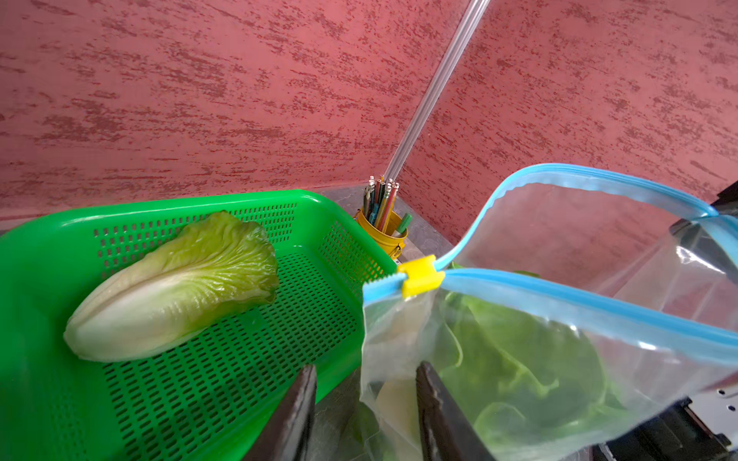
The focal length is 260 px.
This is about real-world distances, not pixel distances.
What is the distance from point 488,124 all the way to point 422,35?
0.965ft

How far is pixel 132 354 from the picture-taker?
0.232 m

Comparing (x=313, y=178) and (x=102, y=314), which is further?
(x=313, y=178)

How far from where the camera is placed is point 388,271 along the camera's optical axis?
1.334 feet

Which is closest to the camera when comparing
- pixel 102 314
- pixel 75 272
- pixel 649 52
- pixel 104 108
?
pixel 102 314

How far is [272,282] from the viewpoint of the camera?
0.301 meters

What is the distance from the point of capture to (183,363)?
0.898ft

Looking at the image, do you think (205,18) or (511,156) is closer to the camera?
(205,18)

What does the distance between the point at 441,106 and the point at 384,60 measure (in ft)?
0.984

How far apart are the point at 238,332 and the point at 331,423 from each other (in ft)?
0.497

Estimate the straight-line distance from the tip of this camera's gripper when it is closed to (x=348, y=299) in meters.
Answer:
0.352

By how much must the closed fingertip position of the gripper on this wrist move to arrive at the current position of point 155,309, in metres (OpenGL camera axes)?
(-0.192, -0.019, -0.141)

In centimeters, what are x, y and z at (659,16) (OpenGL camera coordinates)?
(60.2, 40.9, -53.2)

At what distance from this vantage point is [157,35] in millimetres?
309

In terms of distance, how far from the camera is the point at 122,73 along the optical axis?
1.016ft

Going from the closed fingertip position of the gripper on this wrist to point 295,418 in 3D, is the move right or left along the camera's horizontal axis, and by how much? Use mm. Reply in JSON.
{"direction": "left", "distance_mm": 19}

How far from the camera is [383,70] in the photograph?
612 mm

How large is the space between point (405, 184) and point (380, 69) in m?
0.414

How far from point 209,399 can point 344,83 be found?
549mm

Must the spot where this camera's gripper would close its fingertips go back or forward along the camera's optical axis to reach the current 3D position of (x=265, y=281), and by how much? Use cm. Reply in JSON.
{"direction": "forward", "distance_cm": 20.2}

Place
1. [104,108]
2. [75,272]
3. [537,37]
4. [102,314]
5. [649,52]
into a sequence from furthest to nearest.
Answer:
[537,37], [649,52], [104,108], [75,272], [102,314]

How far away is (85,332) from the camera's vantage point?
21.3cm

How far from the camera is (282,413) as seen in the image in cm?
7.1

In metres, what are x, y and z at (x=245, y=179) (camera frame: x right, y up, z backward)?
(-0.247, 0.095, -0.530)

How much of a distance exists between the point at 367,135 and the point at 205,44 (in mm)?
439

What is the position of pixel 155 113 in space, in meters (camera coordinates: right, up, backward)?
(-0.290, 0.149, -0.357)

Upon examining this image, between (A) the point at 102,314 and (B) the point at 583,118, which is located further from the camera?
(B) the point at 583,118
